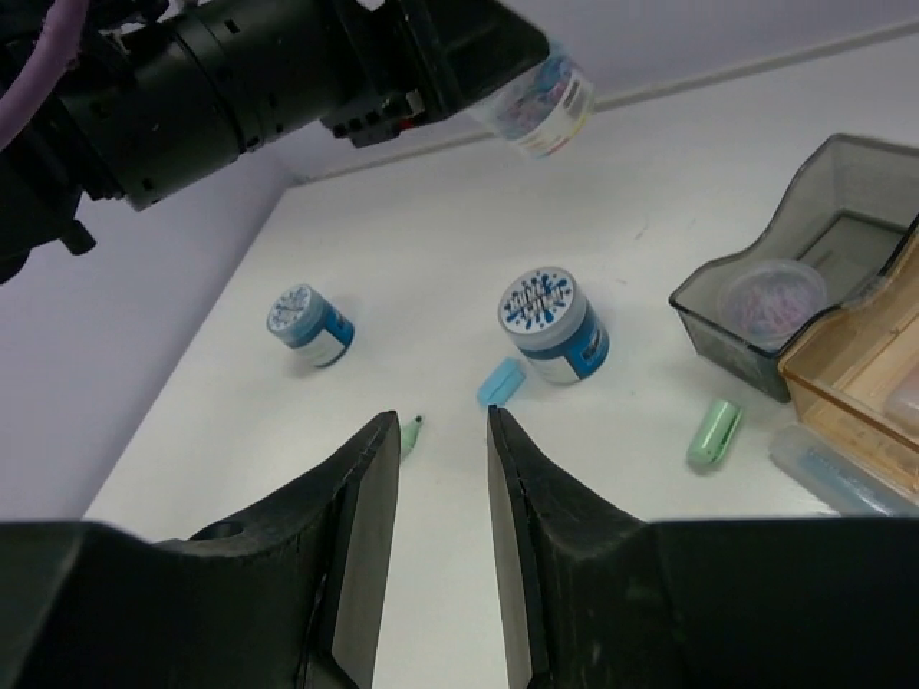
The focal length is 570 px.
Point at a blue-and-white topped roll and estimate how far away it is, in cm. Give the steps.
Pixel: (547, 315)
Endpoints: (521, 278), (588, 377)
Apparent span = √((588 - 521)² + (377 - 278)²) = 120 px
Physical span ≈ 9.0 cm
Depth = focal length · physical span / apparent span = 570 · 9.0 / 120 = 42.8 cm
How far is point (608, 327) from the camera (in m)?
0.450
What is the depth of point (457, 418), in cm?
47.9
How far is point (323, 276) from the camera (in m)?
0.727
